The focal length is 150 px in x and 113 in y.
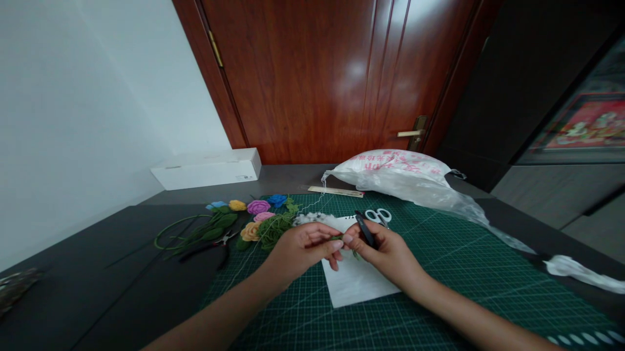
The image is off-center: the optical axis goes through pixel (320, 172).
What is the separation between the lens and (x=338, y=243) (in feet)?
0.75

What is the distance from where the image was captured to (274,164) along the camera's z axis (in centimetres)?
92.6

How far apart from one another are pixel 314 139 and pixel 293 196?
44.4 centimetres

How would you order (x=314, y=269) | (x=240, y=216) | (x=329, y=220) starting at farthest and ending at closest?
(x=240, y=216) > (x=329, y=220) > (x=314, y=269)

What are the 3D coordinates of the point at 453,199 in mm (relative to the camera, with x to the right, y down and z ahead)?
(236, 63, 274)

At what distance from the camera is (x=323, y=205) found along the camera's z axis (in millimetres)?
490

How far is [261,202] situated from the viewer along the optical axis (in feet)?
1.45

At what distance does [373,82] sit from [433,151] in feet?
1.81

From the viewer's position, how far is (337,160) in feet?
2.92

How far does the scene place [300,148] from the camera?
2.765 ft

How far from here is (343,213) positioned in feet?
1.46

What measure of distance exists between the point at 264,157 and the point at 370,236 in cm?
83.5

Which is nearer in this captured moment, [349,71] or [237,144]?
[349,71]

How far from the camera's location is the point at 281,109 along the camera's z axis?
2.396 feet

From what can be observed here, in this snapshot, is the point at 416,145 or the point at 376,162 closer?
the point at 376,162

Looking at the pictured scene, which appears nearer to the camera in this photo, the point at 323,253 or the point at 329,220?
the point at 323,253

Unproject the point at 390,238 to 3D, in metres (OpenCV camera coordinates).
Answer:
(0.100, 0.124, 0.219)

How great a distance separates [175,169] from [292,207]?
1.749ft

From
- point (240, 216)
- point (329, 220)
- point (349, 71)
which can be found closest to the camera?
point (329, 220)

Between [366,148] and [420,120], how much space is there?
30.3 centimetres

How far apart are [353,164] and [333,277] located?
36.7 centimetres

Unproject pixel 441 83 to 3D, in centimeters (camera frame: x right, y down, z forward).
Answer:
(52.0, -50.9, 66.0)

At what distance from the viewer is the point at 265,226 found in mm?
334
